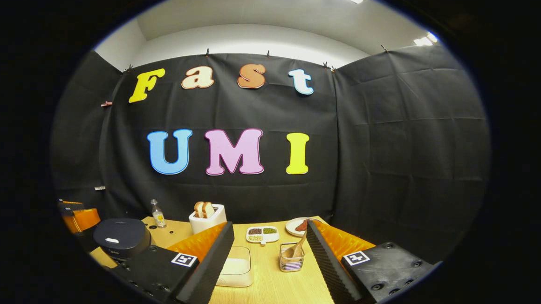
closest to lens, the spot at (202, 138) or the spot at (286, 137)	the spot at (202, 138)
measured depth of the spot at (217, 130)	0.873 meters
more distant: the spot at (380, 133) or the spot at (354, 81)	the spot at (354, 81)
larger camera distance the spot at (328, 123) or the spot at (152, 99)	the spot at (328, 123)
